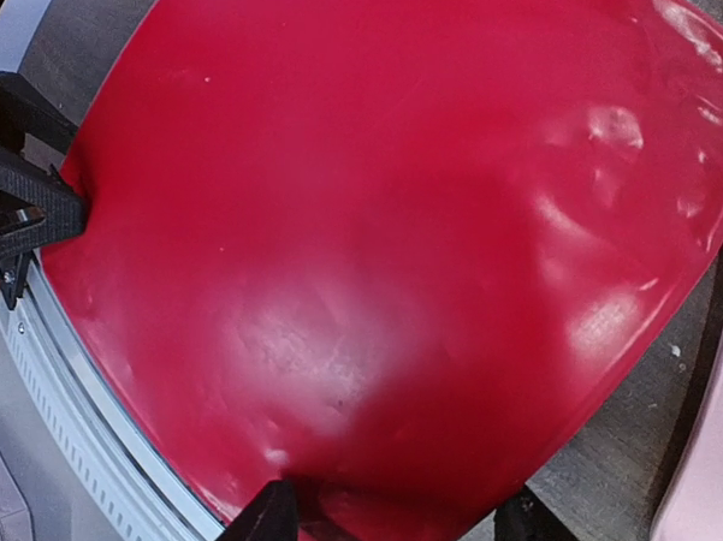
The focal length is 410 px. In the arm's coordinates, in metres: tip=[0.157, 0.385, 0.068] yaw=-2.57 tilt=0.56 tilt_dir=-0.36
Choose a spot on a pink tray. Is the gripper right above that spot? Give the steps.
Pink tray: at (689, 522)
Where the gripper would land: (393, 501)
Error right in the picture ≈ 0.101 m
Error up in the picture ≈ -0.041 m
Picture right, in the arm's axes = (cos(yaw), sin(yaw)) = (cos(-2.57), sin(-2.57)) = (-0.841, -0.541)
Picture up, in the arm's axes = (-sin(yaw), cos(yaw)) = (0.541, -0.841)
Move = error right * picture right + error up * picture up = 0.101 * (-0.841, -0.541) + (-0.041) * (0.541, -0.841) = (-0.107, -0.020) m
New position = tip + move = (0.157, 0.385) + (-0.107, -0.020) = (0.050, 0.365) m
Distance to move = sqrt((-0.107)^2 + (-0.020)^2) = 0.109 m
Lined up (within 0.02 m)? 0.109 >= 0.02, so no
